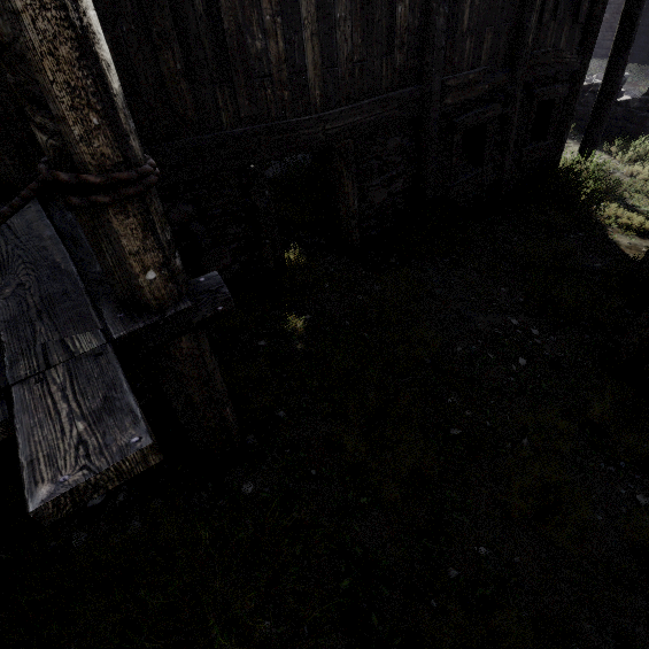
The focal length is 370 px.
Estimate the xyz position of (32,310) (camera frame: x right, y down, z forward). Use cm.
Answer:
(-179, -9, 230)

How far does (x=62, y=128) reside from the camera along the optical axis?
1.61 m

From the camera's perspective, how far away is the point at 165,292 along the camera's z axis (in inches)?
89.0

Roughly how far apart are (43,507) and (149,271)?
1212 millimetres

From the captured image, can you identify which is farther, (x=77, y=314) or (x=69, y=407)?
(x=77, y=314)

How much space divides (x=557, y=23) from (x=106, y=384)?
363 inches

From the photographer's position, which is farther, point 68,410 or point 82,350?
point 82,350

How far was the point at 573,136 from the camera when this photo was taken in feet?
43.6

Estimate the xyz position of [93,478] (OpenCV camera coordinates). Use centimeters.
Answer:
(-99, 66, 163)

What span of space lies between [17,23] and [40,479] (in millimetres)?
1797

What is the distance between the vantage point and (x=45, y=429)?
176cm

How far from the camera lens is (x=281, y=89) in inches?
167

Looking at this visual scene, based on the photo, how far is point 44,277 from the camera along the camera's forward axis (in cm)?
250

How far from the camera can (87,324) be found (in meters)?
2.22

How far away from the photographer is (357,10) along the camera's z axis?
4.32m

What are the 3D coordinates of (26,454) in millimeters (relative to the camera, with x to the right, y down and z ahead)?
(-1318, 571, 1679)

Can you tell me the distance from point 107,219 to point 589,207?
9.22m

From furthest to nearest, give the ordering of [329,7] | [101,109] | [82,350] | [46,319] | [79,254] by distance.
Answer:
[329,7] → [79,254] → [46,319] → [82,350] → [101,109]

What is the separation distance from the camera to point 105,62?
64.5 inches

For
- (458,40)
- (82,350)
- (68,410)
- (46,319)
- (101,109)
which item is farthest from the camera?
(458,40)

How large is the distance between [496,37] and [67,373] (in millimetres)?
7581

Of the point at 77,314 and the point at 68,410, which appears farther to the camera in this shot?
the point at 77,314

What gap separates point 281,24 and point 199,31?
95 cm
